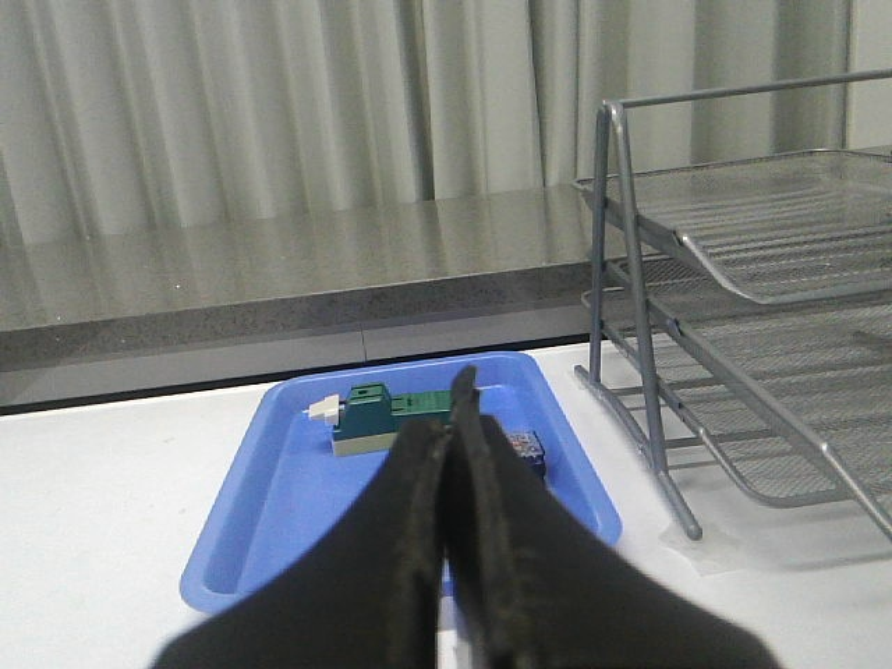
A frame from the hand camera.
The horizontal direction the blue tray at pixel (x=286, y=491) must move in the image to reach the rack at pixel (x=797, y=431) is right.
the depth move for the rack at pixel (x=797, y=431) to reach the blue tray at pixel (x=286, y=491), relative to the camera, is farther
